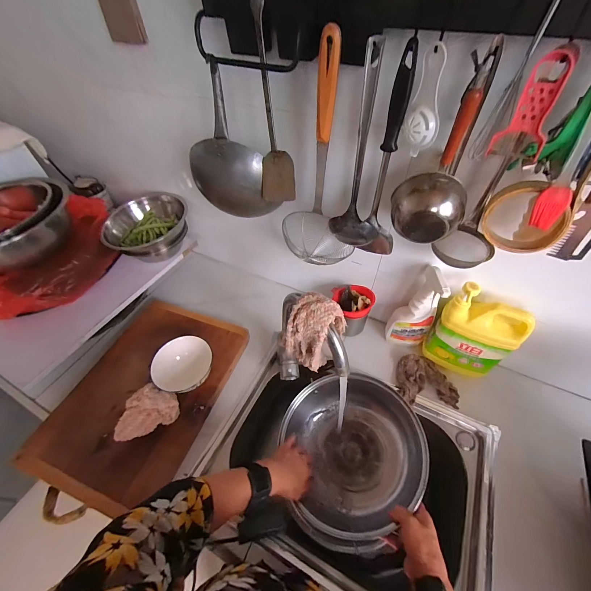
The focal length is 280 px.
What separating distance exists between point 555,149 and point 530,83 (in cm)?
8.6

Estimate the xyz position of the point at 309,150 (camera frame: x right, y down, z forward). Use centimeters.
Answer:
(2.7, -27.7, 52.9)

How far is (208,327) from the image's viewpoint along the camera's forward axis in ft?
2.387

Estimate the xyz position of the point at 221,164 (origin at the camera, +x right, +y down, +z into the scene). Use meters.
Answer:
(-0.136, -0.242, 0.512)

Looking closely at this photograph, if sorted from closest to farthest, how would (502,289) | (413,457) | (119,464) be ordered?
(413,457), (119,464), (502,289)

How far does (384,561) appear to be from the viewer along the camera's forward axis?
0.432 metres

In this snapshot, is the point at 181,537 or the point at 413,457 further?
the point at 413,457

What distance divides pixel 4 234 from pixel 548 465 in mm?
1237

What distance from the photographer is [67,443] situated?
556 millimetres

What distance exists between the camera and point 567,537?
1.680 feet

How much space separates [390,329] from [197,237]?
0.624 meters

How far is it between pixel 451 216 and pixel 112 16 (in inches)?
28.00

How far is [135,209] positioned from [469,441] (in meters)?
1.016

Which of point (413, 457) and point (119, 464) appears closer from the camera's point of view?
point (413, 457)

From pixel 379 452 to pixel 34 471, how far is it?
666mm

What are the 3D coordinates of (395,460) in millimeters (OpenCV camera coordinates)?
(193, 320, 536)

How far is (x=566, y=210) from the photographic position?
34.4cm

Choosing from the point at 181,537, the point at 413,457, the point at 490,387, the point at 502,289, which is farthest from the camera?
the point at 502,289

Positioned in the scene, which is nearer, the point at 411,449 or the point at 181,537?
the point at 181,537

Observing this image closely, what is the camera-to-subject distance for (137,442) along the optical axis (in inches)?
21.87

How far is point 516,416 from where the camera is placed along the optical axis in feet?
2.096

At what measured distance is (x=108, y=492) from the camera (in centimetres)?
51.5

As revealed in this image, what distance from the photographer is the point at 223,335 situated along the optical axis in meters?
0.716
